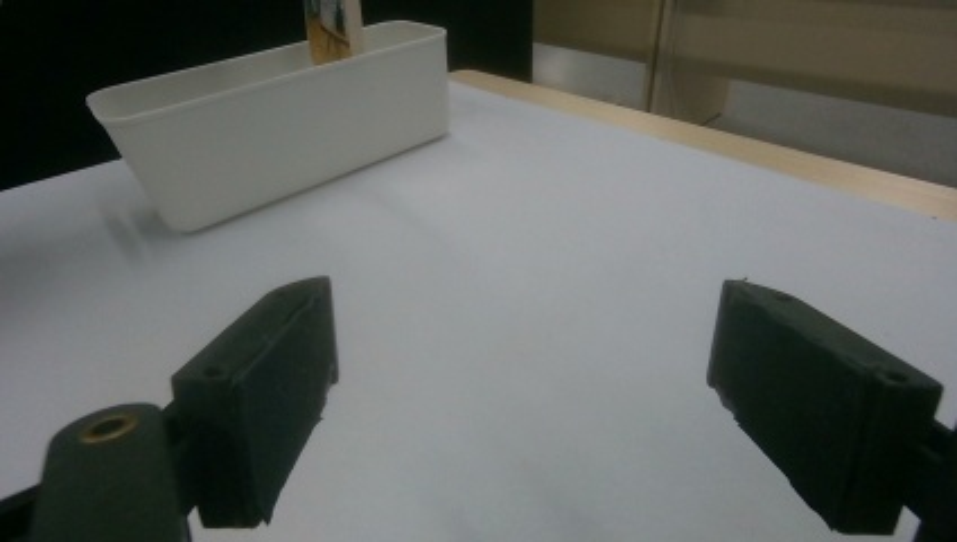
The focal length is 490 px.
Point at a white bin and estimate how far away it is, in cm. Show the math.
Location: (238, 129)
Opposite edges: (130, 163), (444, 89)
Apparent size = sqrt((444 - 130)**2 + (163 - 89)**2) = 323 px
True size ~ 25.4 cm
Depth = focal length * true size / apparent size = 490 * 25.4 / 323 = 38.5 cm
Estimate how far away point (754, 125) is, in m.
2.05
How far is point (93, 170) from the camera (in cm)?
48.1
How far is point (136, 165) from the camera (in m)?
0.34
